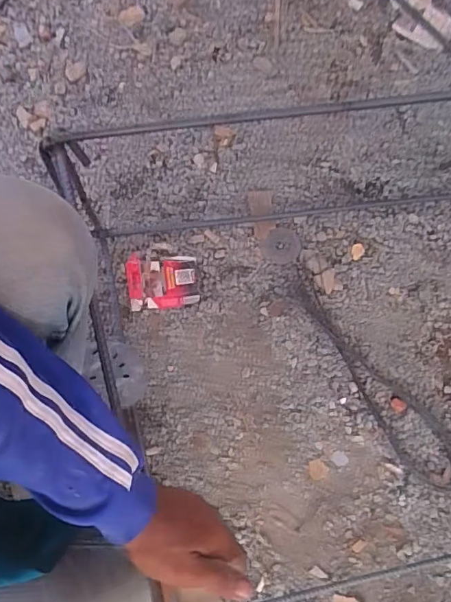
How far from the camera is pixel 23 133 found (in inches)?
33.18

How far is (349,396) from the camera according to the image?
77.2 centimetres

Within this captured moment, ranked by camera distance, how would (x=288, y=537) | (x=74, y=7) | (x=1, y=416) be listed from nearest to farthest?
(x=1, y=416) → (x=288, y=537) → (x=74, y=7)

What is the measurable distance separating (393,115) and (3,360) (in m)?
0.84

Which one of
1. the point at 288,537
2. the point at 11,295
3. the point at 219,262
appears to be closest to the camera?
the point at 11,295

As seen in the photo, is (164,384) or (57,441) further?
(164,384)

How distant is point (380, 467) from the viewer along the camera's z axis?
74.4 cm

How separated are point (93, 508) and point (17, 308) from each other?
160mm

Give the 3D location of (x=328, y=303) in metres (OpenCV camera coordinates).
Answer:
(0.169, 0.007, 0.817)

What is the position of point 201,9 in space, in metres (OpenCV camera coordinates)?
(-0.043, -0.510, 0.951)

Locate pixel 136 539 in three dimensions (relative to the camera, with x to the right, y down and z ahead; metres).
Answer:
(-0.071, 0.190, 0.374)

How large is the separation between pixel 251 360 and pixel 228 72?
0.51 meters

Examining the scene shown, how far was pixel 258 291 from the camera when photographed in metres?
0.82

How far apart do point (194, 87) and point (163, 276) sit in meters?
0.35

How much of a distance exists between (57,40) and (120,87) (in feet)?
0.43

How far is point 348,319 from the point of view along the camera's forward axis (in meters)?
0.82

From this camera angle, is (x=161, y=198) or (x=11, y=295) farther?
(x=161, y=198)

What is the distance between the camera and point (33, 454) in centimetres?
33.5

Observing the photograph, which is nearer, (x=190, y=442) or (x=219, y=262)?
(x=190, y=442)

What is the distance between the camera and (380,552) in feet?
2.33

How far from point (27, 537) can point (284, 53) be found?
0.89m

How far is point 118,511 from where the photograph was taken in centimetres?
36.5

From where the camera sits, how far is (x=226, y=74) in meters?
0.93
